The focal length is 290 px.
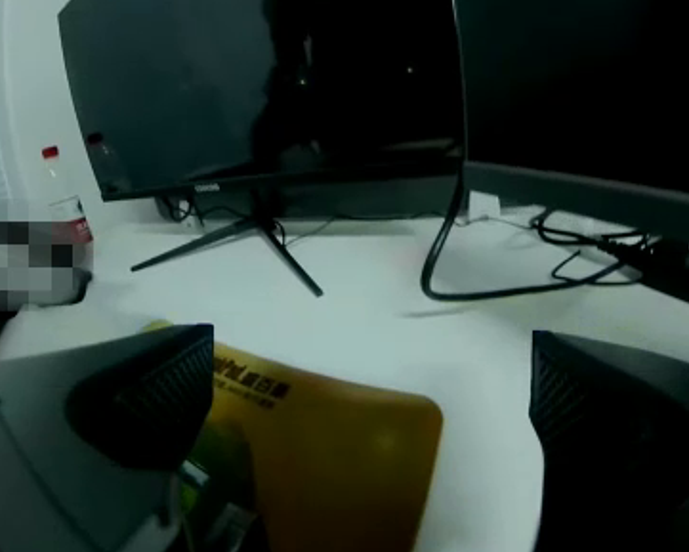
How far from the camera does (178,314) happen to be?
0.962 ft

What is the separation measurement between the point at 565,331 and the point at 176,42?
46.2 cm

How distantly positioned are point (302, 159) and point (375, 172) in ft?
0.252

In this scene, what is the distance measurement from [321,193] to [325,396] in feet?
0.950

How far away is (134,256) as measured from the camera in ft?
1.495

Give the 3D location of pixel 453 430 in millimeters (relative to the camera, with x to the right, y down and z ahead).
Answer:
(57, 87, 150)

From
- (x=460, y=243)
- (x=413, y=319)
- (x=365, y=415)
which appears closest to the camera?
(x=365, y=415)

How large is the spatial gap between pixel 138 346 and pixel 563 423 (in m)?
0.142

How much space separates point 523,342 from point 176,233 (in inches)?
22.81

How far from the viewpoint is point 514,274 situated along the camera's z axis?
248mm

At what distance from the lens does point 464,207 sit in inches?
13.90

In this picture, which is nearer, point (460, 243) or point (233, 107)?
point (233, 107)

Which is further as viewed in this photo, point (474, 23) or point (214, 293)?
point (214, 293)

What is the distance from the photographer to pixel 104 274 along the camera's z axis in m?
0.410

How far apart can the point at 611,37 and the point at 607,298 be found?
0.689 ft

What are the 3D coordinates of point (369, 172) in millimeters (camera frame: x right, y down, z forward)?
(23, -96, 257)

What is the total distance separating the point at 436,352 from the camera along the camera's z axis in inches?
7.87

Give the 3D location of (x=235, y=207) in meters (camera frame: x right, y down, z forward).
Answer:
(-0.178, -0.105, 0.446)

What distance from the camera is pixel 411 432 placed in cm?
15.4

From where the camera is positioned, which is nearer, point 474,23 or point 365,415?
point 474,23

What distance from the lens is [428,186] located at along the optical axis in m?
0.346

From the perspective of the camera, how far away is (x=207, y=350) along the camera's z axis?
11.6 cm

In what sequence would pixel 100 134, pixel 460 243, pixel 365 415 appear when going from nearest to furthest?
pixel 365 415 → pixel 460 243 → pixel 100 134
